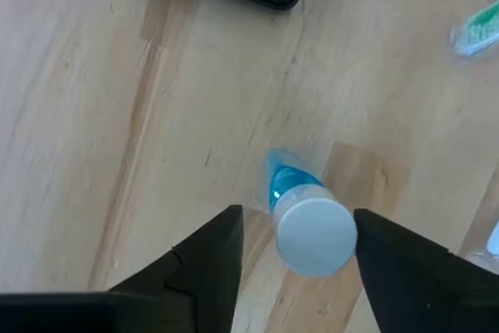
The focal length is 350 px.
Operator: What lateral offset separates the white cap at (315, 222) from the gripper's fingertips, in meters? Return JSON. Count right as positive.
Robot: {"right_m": 0.002}
